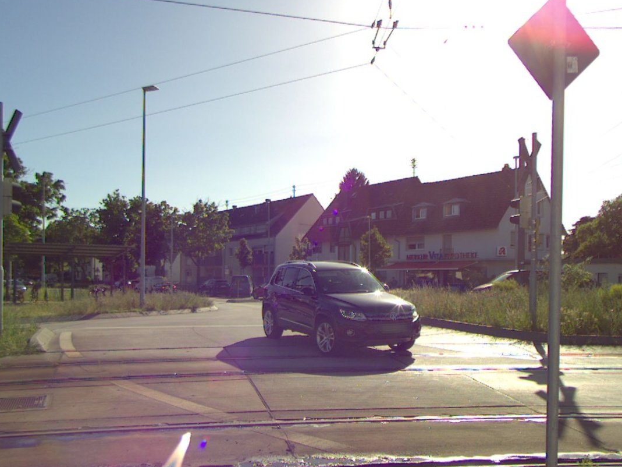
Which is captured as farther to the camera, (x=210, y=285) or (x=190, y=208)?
(x=190, y=208)

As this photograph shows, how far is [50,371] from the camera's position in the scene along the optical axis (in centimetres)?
798

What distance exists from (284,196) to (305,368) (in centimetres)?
7078

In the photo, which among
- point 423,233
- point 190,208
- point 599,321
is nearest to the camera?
point 599,321

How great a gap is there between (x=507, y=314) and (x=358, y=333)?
5.11 metres

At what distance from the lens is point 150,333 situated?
12450mm

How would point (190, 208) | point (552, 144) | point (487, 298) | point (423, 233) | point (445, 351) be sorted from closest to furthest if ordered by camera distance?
point (552, 144)
point (445, 351)
point (487, 298)
point (423, 233)
point (190, 208)

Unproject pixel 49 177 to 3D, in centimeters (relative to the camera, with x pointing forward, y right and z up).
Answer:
(4687, -2151, 438)

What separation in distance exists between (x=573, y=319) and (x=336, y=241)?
1918 inches

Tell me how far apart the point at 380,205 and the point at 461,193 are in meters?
8.99

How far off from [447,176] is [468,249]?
11493 millimetres

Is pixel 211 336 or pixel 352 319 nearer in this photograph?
pixel 352 319

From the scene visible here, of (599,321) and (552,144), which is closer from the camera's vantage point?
(552,144)

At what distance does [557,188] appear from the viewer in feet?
10.6

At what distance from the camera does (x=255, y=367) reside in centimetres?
856

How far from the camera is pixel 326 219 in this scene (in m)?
65.5

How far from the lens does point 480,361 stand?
9.40 m

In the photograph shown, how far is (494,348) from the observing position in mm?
10894

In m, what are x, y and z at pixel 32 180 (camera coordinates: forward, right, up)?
(45.01, -22.06, 4.04)

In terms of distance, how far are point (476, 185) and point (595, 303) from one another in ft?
130

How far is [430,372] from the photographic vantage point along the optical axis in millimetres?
8245

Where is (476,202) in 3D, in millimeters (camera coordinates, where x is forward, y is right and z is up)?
(49451, 14037, 2511)

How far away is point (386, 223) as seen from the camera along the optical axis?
55994 mm
